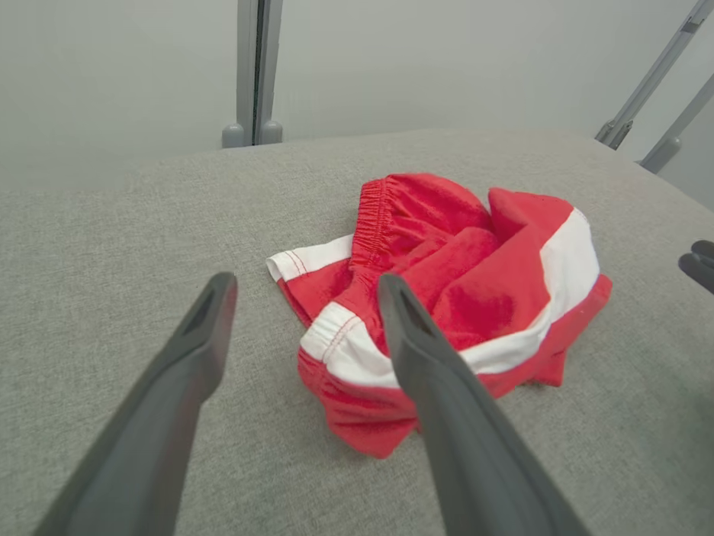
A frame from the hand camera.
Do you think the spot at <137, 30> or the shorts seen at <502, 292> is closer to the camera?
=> the shorts seen at <502, 292>
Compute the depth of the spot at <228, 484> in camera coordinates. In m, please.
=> roughly 0.157 m
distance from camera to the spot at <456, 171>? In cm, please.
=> roughly 38.7 cm
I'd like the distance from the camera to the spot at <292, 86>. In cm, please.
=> roughly 61.7 cm
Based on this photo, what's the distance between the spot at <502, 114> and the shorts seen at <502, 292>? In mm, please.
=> roughly 864 mm
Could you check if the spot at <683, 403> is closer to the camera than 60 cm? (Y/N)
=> Y
